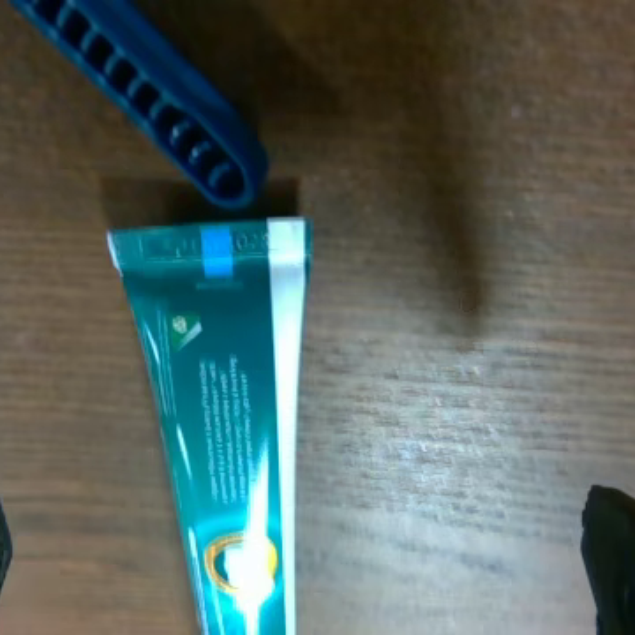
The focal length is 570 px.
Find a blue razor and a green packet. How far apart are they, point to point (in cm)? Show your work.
Blue razor: pixel (99, 29), depth ≈ 8.3 cm
Green packet: pixel (212, 276), depth ≈ 10.2 cm
Difference in the image plane ≈ 3.8 cm
Depth difference = 10.2 − 8.3 = 1.9 cm
Total distance = √(difference in the image plane² + depth difference²) = √(3.8² + 1.9²) = 4.2 cm
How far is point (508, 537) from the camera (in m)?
0.141
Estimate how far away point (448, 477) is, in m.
0.132
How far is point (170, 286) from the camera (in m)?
0.102
